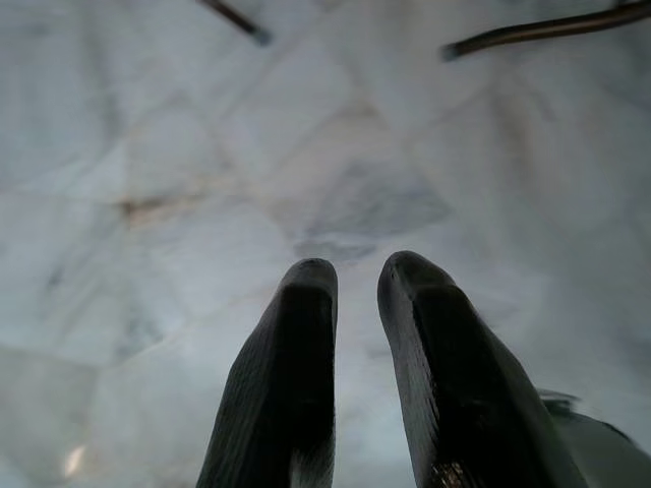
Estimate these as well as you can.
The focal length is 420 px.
depth reading for pixel (307,143): 0.80m
viewer distance to pixel (295,87): 0.82m
straight-line distance pixel (169,57) to pixel (167,432): 0.76m
pixel (623,247) depth (from camera): 0.82m
depth of pixel (191,238): 0.83m
